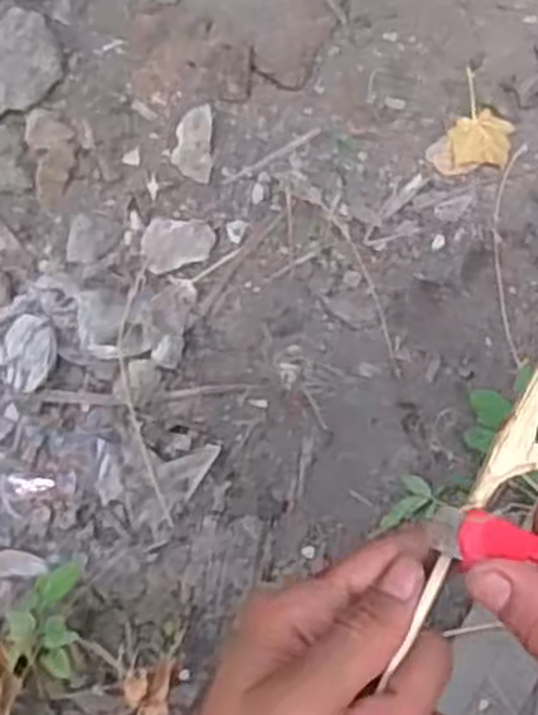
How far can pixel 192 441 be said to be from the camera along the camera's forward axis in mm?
870

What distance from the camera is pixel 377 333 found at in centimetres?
86.4

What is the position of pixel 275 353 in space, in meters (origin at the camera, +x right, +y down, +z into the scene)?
(0.010, -0.005, 0.882)

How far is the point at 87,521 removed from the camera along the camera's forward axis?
860mm

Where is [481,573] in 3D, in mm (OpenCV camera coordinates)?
(69, 69, 298)

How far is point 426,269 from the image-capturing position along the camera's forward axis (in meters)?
0.88

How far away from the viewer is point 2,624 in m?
0.84

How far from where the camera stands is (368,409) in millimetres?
852

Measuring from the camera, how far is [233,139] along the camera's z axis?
3.072ft

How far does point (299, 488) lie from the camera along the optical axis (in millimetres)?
842

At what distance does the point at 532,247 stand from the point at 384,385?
194mm

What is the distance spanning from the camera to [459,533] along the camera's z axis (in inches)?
12.34

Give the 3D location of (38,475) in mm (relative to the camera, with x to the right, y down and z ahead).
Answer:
(-200, 104, 887)
